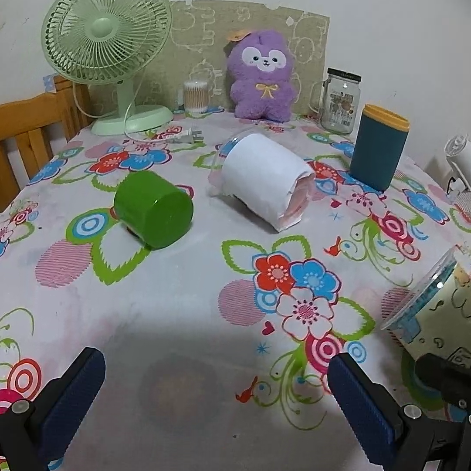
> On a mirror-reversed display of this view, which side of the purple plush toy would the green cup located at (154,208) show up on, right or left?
right
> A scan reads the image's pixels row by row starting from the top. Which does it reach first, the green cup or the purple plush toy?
the purple plush toy
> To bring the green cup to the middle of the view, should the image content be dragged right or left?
right
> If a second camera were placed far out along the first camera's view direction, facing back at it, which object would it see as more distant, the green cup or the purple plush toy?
the green cup
